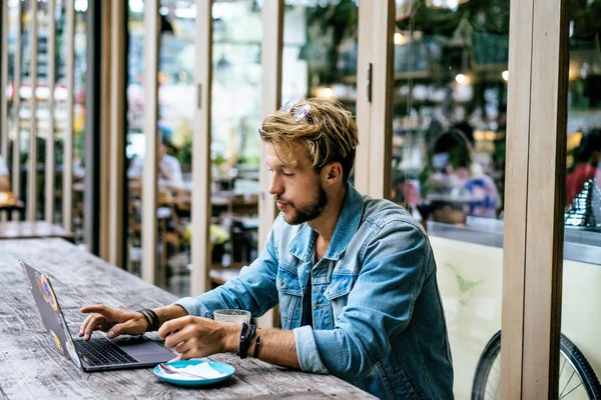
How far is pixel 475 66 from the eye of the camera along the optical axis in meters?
7.07

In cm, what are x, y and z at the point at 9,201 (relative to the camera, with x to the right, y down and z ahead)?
(-219, 1, 603)

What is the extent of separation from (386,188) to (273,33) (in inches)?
38.8

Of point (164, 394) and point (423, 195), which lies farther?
point (423, 195)

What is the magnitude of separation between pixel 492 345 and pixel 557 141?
0.75m

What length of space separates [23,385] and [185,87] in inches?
125

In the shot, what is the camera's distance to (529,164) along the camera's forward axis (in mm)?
2119

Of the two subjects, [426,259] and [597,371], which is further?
[597,371]

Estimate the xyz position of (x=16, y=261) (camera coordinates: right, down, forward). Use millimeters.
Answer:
(-1154, 250, 3258)

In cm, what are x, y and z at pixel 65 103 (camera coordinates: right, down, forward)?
(-204, -84, 696)

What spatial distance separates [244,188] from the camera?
435cm

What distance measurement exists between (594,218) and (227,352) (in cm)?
117

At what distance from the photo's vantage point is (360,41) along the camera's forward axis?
297 cm

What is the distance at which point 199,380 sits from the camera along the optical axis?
59.8 inches

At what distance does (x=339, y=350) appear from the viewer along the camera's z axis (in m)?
1.63

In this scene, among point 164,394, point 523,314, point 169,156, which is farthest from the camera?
point 169,156

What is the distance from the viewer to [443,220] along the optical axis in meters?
3.63

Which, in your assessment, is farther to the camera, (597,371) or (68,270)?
(68,270)

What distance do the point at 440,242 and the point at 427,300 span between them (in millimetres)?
1042

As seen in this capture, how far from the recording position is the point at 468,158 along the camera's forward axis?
740cm

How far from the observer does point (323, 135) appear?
1.85 meters

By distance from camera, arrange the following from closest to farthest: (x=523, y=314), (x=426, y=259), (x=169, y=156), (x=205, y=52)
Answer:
(x=426, y=259) < (x=523, y=314) < (x=205, y=52) < (x=169, y=156)

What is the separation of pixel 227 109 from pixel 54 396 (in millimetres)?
3270
